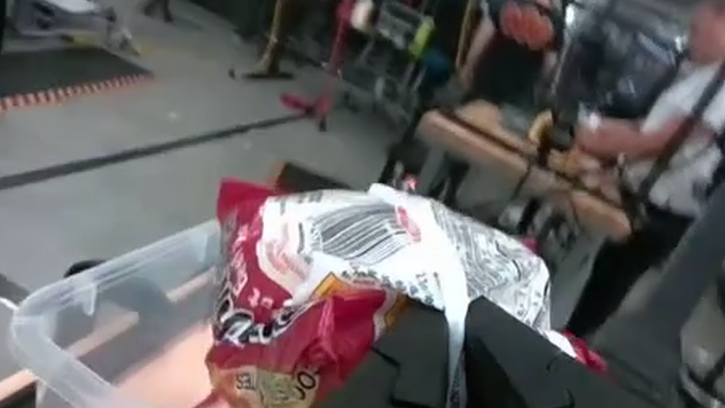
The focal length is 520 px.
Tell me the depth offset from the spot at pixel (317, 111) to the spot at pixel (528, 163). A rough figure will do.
approx. -7 ft

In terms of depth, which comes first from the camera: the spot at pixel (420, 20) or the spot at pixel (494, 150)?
the spot at pixel (494, 150)

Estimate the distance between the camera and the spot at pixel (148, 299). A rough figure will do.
approx. 1 ft

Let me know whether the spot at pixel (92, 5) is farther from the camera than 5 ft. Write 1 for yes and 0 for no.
1

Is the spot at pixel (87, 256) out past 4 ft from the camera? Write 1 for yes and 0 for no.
1

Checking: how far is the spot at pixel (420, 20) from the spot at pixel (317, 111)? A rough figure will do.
approx. 4 ft

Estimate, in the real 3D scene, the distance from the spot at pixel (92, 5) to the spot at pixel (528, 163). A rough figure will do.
approx. 10 ft

